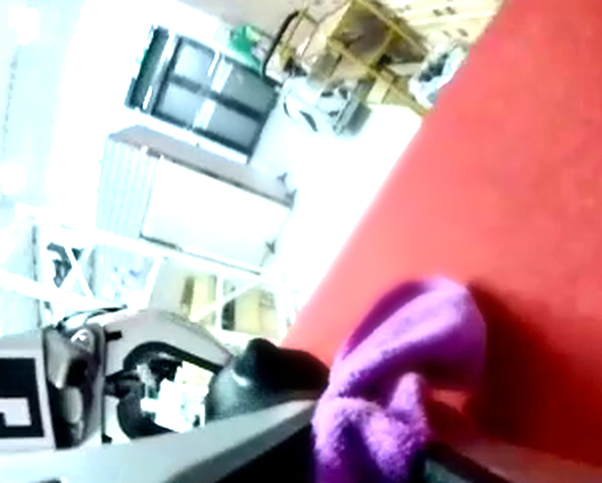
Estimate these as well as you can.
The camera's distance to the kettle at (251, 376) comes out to 163 mm.
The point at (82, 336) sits 183 mm from the camera.
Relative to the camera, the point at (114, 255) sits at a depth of 1829 mm.
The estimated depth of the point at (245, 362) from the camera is 173 mm.
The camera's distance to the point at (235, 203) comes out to 2732 mm.
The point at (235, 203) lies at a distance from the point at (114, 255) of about 1169 mm.
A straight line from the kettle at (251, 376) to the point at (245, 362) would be 12 mm long.
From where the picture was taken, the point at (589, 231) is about 110 mm away.
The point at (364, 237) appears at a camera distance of 301 mm.
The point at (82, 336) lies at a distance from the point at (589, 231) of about 314 mm.
